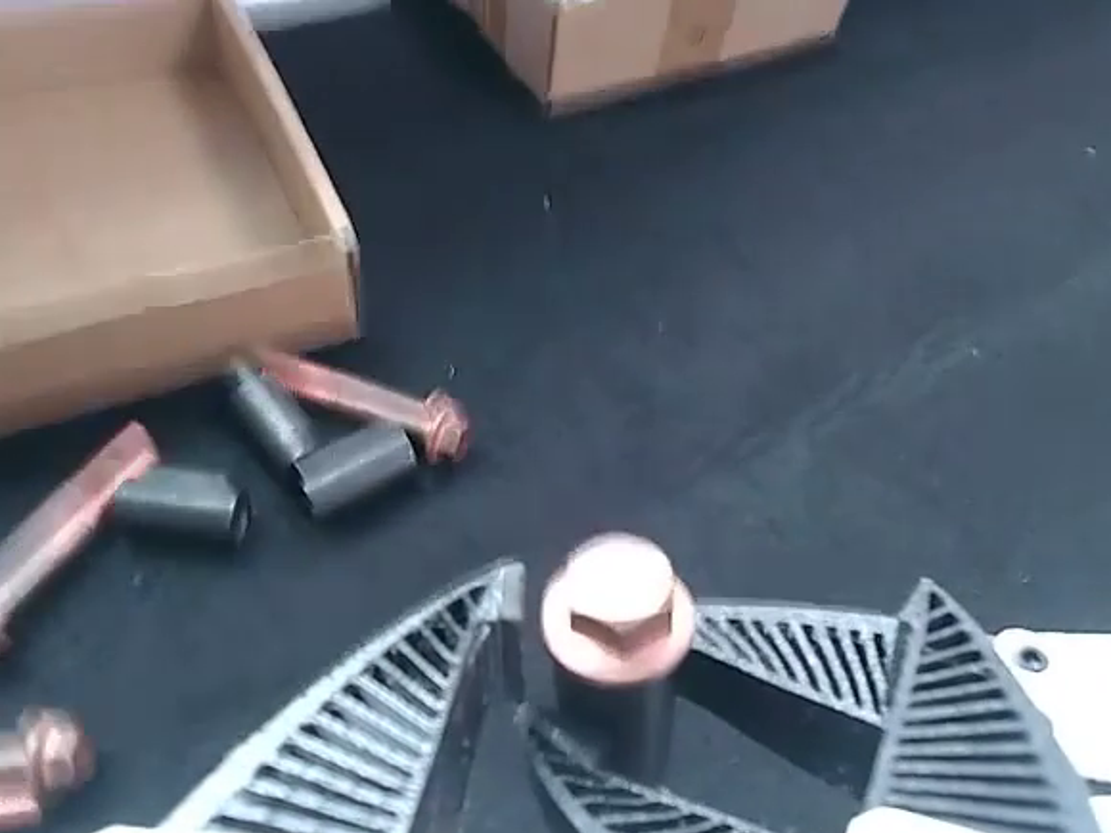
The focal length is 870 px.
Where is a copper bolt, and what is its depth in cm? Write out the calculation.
Position in the image: (437, 420)
Edge pixels: (287, 354), (468, 442)
Size in pixels = √((468 − 287)² + (442 − 354)²) = 201 px
Actual size ≈ 6.4 cm
Distance from the camera = focal length × actual size / size in pixels = 870 × 6.4 / 201 = 27.7 cm
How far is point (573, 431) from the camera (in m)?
0.291
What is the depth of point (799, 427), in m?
0.305
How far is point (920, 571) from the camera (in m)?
0.283
